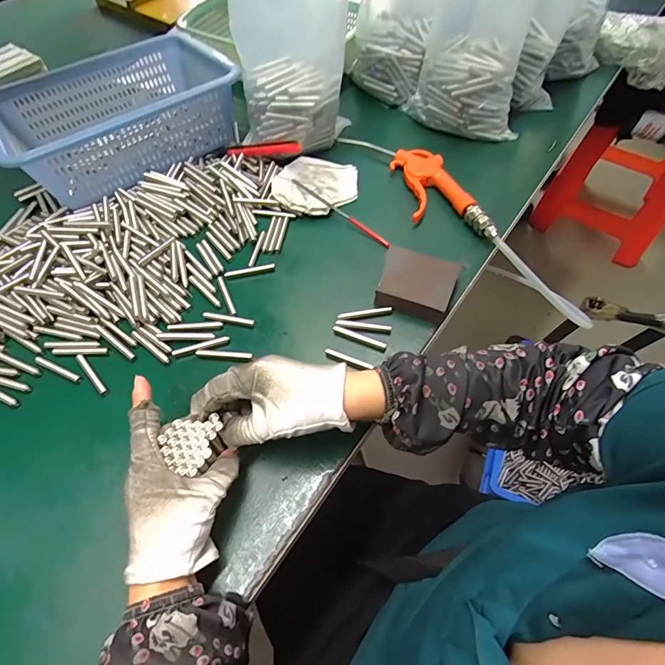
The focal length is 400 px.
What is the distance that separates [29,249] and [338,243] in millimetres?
364

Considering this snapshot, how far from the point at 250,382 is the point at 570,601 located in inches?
8.86

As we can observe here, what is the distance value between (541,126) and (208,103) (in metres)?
0.507

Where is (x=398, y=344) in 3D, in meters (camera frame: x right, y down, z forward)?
(0.069, 0.012, 0.416)

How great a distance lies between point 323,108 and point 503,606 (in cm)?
56.2

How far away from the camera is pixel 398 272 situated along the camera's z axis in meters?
0.424

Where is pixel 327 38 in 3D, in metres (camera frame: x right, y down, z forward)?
(-0.006, -0.362, 0.492)

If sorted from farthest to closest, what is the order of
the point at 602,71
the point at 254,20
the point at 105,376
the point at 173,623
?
the point at 602,71, the point at 254,20, the point at 105,376, the point at 173,623

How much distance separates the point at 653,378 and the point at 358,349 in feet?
0.775

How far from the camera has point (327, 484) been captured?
1.120 ft

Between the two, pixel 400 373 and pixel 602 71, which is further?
pixel 602 71

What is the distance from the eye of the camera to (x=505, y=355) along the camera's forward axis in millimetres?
325

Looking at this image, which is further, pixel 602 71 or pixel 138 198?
pixel 602 71

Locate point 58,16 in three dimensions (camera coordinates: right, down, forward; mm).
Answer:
(-645, -744, 940)

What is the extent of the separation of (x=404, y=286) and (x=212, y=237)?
253 millimetres

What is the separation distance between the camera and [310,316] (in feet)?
1.435

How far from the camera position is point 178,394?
39.5 centimetres

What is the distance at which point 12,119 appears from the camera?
0.566 meters

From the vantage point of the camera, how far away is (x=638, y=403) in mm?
252

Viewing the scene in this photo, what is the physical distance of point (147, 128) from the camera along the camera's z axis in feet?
1.829

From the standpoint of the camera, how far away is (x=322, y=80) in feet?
1.676

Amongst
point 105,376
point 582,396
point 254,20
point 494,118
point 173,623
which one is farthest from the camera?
point 494,118

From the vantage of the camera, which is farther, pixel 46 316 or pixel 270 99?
pixel 270 99
